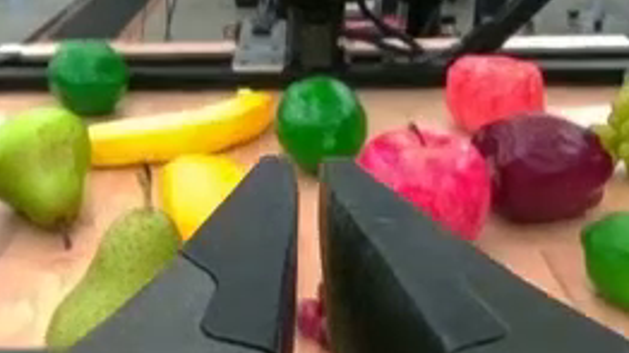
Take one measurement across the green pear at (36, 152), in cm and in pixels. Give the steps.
True size ≈ 7.7 cm
Endpoints: (36, 109), (36, 224)
Size in pixels = 224 − 109 = 115 px
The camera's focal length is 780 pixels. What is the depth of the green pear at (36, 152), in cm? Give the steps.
Depth = focal length × true size ÷ size in pixels = 780 × 7.7 ÷ 115 = 52.2 cm
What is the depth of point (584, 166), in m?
0.475
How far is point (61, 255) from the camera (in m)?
0.476
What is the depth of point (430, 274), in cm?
7.0
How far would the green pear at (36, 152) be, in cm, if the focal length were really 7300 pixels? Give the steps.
Depth = focal length × true size ÷ size in pixels = 7300 × 7.7 ÷ 115 = 488.8 cm
